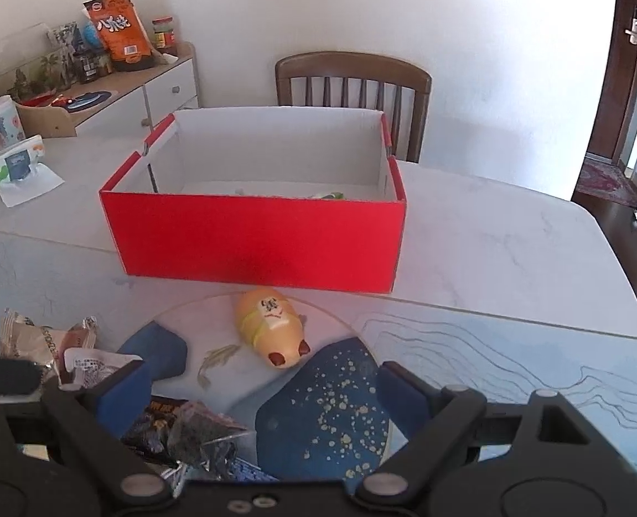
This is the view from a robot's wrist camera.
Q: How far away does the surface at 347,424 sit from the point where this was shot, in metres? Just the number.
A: 0.294
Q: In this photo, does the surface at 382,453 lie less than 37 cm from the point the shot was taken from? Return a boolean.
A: true
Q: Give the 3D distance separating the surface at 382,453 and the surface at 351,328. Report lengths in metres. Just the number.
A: 0.123
